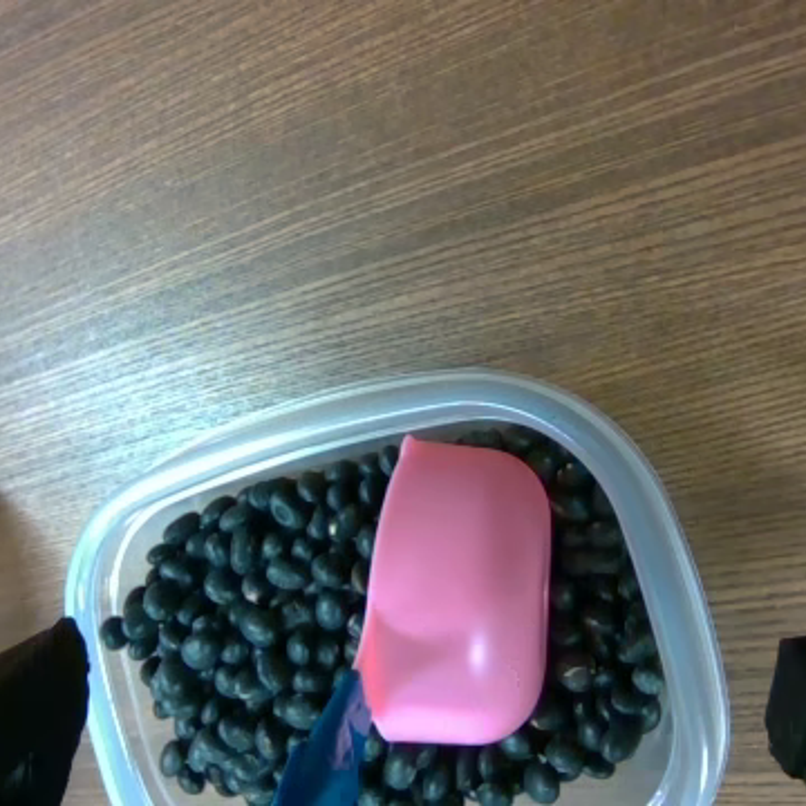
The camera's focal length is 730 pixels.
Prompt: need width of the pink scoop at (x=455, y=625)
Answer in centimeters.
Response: That'd be about 4.1cm.

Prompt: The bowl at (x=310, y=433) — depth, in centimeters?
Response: Maybe 16.8cm.

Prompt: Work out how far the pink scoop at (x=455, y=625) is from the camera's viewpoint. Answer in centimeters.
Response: Somewhere near 15.4cm.

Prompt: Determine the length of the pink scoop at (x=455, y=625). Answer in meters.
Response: Somewhere around 0.066m.

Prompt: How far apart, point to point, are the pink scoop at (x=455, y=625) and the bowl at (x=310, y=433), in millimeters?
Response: Estimated: 54mm.

